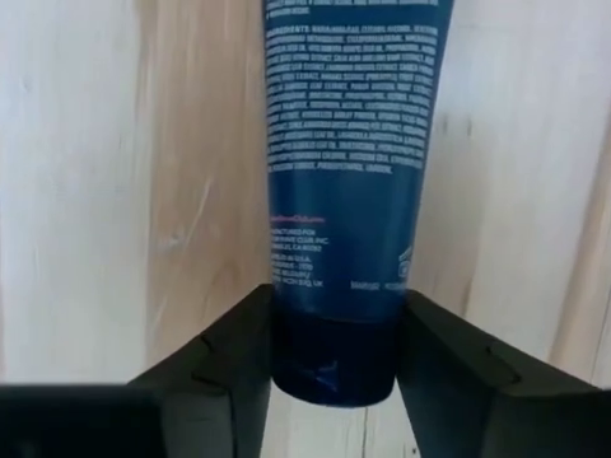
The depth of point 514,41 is 3.9 inches.
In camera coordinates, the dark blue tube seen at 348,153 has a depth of 3.2 inches.
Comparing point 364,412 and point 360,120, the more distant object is point 364,412.
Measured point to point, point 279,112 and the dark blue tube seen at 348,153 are 0.7 inches apart.
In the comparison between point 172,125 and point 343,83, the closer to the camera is point 343,83.
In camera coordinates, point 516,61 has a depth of 3.9 inches.
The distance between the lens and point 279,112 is 3.3 inches.
